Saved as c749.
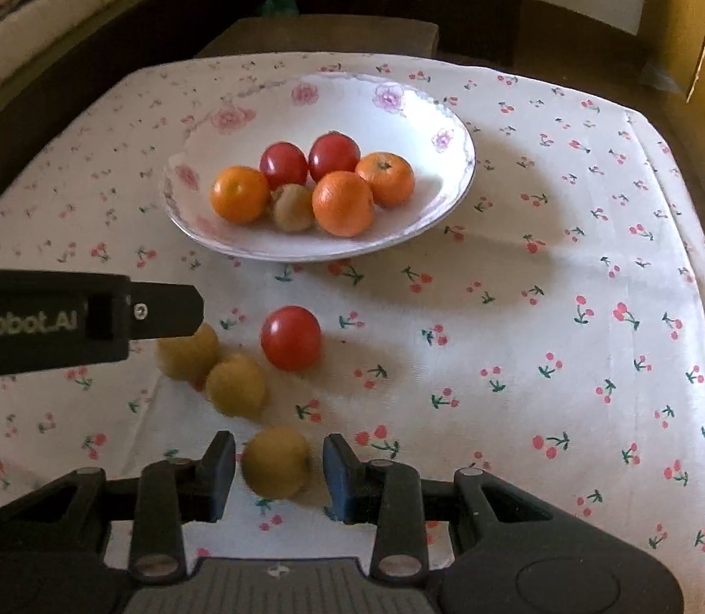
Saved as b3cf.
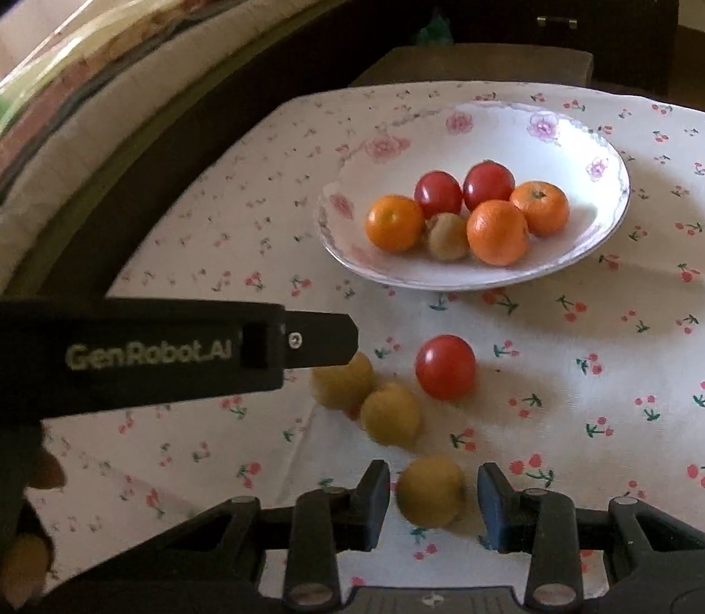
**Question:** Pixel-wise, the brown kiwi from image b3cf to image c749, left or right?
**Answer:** Left

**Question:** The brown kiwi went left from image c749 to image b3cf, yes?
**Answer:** No

